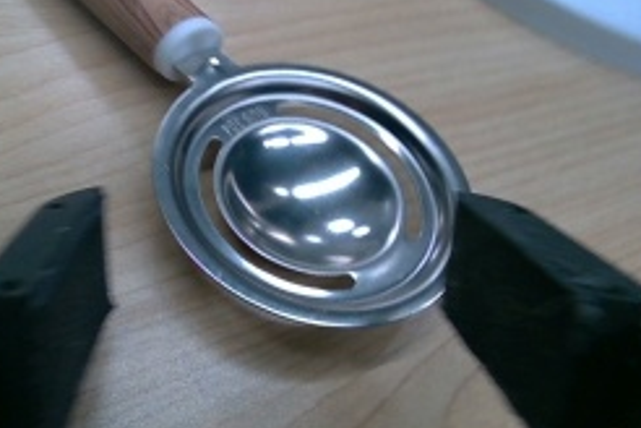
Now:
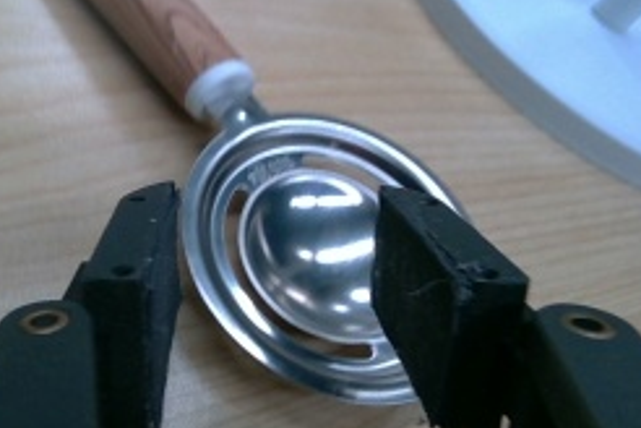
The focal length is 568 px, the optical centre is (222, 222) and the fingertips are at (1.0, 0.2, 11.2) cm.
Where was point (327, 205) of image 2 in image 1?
[302, 146]
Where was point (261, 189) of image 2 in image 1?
[235, 139]
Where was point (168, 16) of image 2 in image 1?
out of view
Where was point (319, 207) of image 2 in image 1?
[293, 148]
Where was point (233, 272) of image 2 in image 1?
[212, 223]
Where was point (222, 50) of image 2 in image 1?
[187, 9]
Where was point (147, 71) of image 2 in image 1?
[121, 42]
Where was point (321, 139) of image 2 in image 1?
[294, 87]
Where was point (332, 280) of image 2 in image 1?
[308, 214]
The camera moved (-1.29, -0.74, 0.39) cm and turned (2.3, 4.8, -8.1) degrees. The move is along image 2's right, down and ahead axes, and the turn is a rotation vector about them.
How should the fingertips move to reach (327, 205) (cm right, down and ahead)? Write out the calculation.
Same point in image 1: (302, 146)
Lens distortion: small
With the camera's turn undone = (302, 146) rotated by (-2.3, -4.8, 8.1) degrees = (262, 178)
Parallax in x = 262 - 327 = -65 px
Pixels from centre = 262 - 222 = 40 px
Depth = (focal length × move right - pixels from centre × move ahead) / parallax = (568 × (-1.29) - 40 × 0.39) / (-65) = (-732.72 - 15.6) / (-65) = -748.32 / (-65) = 11.5 cm
Right of the camera = (x - centre x) × depth / focal length = (327 - 222) × 11.5 / 568 = 2.1 cm
Down from the camera = (y - centre y) × depth / focal length = (205 - 222) × 11.5 / 568 = -0.3 cm
From the fingertips = (right, down, depth) - fingertips = (2.1, -0.3, 11.5) - (1.0, 0.2, 11.2) = (1.1, -0.5, 0.3) cm
Would closing now pinch that exact spot? yes
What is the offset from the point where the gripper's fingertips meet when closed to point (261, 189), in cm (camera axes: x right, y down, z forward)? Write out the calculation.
Same point in image 1: (235, 139)
Lens distortion: small
With the camera's turn undone = (235, 139) rotated by (-2.3, -4.8, 8.1) degrees = (198, 161)
Parallax in x = 198 - 261 = -63 px
Pixels from centre = 198 - 222 = -24 px
Depth = (focal length × move right - pixels from centre × move ahead) / parallax = (568 × (-1.29) - (-24) × 0.39) / (-63) = (-732.72 - (-9.36)) / (-63) = -723.36 / (-63) = 11.5 cm
Right of the camera = (x - centre x) × depth / focal length = (261 - 222) × 11.5 / 568 = 0.8 cm
Down from the camera = (y - centre y) × depth / focal length = (189 - 222) × 11.5 / 568 = -0.7 cm
From the fingertips = (right, down, depth) - fingertips = (0.8, -0.7, 11.5) - (1.0, 0.2, 11.2) = (-0.2, -0.9, 0.3) cm
Would closing now pinch that exact spot? maybe
